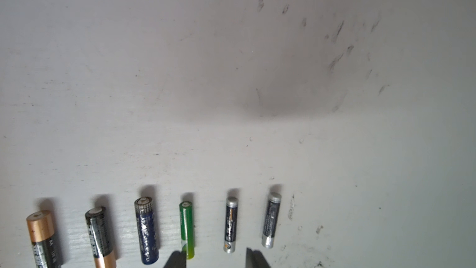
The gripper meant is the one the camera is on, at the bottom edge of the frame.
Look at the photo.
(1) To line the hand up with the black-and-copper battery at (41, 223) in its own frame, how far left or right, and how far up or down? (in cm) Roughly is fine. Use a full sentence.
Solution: In the gripper's frame, pointing the fingers straight at the black-and-copper battery at (41, 223) calls for a shift of 12 cm left and 3 cm down.
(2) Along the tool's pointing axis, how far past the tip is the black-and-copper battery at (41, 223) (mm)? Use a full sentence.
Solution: In the gripper's forward direction, the gap from the tips to the black-and-copper battery at (41, 223) measures 45 mm.
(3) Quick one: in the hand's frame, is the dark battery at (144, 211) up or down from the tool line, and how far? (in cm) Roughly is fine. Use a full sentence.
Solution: In the tool frame, the vertical correction needed to align with the dark battery at (144, 211) is 2 cm down.
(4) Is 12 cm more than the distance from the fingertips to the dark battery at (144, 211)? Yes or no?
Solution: yes
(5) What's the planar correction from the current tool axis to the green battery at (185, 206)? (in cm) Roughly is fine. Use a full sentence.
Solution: To line the gripper up with the green battery at (185, 206) in its own frame, it should move 2 cm left and 2 cm down.
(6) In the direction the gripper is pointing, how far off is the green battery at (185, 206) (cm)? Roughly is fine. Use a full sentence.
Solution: The along-axis distance from the fingertips to the green battery at (185, 206) works out to 6 cm.
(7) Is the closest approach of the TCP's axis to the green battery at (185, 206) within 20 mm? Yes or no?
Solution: no
